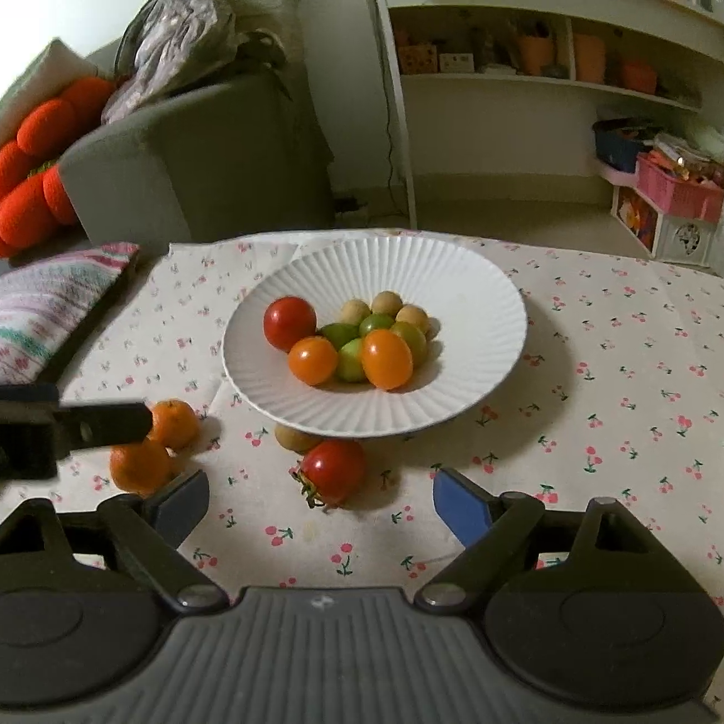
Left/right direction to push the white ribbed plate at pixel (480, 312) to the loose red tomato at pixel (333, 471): left.
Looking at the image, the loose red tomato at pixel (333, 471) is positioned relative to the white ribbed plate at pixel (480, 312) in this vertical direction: down.
